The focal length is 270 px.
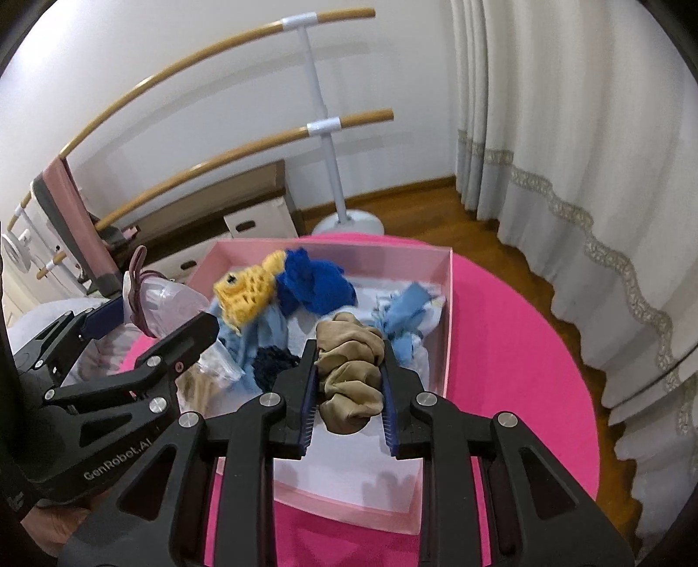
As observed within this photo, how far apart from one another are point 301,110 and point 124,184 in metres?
1.188

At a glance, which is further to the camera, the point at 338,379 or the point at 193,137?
the point at 193,137

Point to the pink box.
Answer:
[445, 304]

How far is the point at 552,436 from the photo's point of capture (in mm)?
158

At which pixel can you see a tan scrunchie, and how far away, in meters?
[349, 371], 0.089 meters

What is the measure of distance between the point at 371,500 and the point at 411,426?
0.528 feet

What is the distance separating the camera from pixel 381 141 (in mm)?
1445

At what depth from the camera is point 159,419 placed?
0.069m

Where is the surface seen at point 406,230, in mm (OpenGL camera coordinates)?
(342, 289, -1482)

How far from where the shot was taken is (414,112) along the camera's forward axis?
1.324 metres

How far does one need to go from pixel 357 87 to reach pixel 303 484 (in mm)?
1565

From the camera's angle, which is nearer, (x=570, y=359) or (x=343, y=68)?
(x=570, y=359)

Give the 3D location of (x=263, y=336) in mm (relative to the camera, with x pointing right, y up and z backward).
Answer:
(-82, -54, -254)

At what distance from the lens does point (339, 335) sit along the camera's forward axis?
4.09 inches

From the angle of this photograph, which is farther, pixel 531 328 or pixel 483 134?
pixel 483 134

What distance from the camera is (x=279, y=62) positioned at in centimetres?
97.3

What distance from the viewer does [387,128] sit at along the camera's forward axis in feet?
4.537

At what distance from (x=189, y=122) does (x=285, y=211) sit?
76.7cm

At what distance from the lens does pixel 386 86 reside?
118.1 cm
